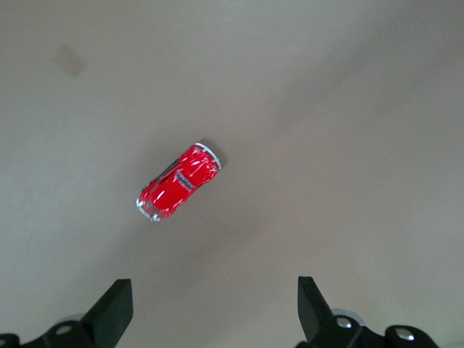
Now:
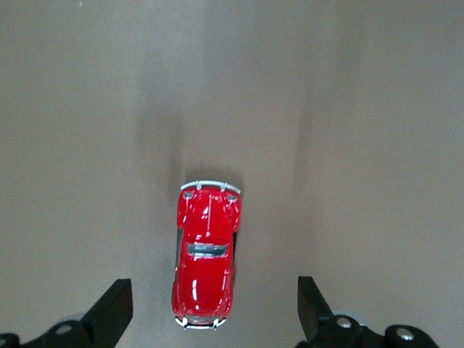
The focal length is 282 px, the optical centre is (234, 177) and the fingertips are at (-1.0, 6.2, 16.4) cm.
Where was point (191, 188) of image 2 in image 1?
[200, 147]
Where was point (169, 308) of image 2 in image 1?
[139, 190]
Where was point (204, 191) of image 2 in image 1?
[205, 154]
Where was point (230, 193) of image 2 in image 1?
[215, 165]
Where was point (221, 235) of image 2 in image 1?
[196, 181]
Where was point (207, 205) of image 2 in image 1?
[201, 162]
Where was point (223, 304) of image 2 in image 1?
[167, 212]
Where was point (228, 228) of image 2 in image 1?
[201, 181]
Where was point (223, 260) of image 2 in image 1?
[187, 193]
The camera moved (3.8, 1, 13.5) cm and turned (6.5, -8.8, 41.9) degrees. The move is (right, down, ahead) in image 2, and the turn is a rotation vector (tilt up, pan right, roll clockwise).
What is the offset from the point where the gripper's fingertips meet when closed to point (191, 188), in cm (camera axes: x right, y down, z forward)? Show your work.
In image 1: (200, 147)
Lens distortion: small
With the camera's turn undone = (200, 147) rotated by (-6.5, 8.8, -41.9) degrees = (240, 191)
Disparity in x = 240 - 191 = 49 px
Pixels from centre = 240 - 234 = 6 px
Depth = (focal length * move right - pixels from centre * move ahead) / disparity = (282 * 3.8 - 6 * 13.5) / 49 = (1071.6 - 81) / 49 = 990.6 / 49 = 20.2 cm
Right of the camera = (x - centre x) * depth / focal length = (191 - 234) * 20.2 / 282 = -3.1 cm
Down from the camera = (y - centre y) * depth / focal length = (188 - 177) * 20.2 / 282 = 0.8 cm
Offset = (right, down, depth) - fingertips = (-3.1, 0.8, 20.2) - (-1.0, 6.2, 16.4) = (-2.1, -5.4, 3.8) cm
If I closed now, would that point be between the fingertips? no
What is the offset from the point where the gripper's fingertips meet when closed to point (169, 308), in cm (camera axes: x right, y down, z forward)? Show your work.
In image 1: (139, 190)
Lens distortion: small
With the camera's turn undone = (139, 190) rotated by (-6.5, 8.8, -41.9) degrees = (223, 264)
Disparity in x = 223 - 169 = 54 px
Pixels from centre = 223 - 234 = -11 px
Depth = (focal length * move right - pixels from centre * move ahead) / disparity = (282 * 3.8 - (-11) * 13.5) / 54 = (1071.6 - (-148.5)) / 54 = 1220.1 / 54 = 22.6 cm
Right of the camera = (x - centre x) * depth / focal length = (169 - 234) * 22.6 / 282 = -5.2 cm
Down from the camera = (y - centre y) * depth / focal length = (308 - 177) * 22.6 / 282 = 10.5 cm
Offset = (right, down, depth) - fingertips = (-5.2, 10.5, 22.6) - (-1.0, 6.2, 16.4) = (-4.2, 4.3, 6.2) cm
If I closed now, would that point be between the fingertips? no
